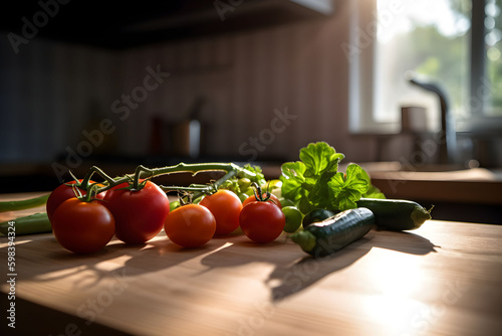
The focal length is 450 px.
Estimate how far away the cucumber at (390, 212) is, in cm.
80.1
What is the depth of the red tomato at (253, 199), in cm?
82.1
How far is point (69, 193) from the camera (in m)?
0.771
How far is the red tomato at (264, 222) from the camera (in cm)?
70.2
